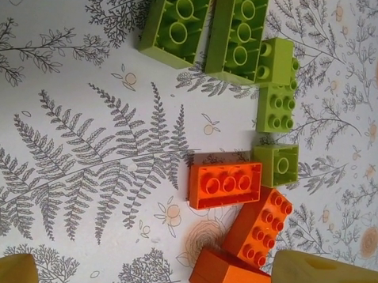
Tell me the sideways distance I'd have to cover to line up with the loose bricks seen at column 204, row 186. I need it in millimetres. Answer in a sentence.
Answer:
The side-to-side move that centers the gripper on the loose bricks seen at column 204, row 186 is 38 mm right.
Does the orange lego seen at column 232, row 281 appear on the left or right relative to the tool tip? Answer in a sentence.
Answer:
In this image, the orange lego seen at column 232, row 281 sits on the gripper's right.
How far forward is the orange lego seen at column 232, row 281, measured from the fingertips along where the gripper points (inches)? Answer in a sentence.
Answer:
Along where the gripper points, the separation between its tips and the orange lego seen at column 232, row 281 is 4 in.
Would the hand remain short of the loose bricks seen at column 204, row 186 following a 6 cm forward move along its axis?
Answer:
yes
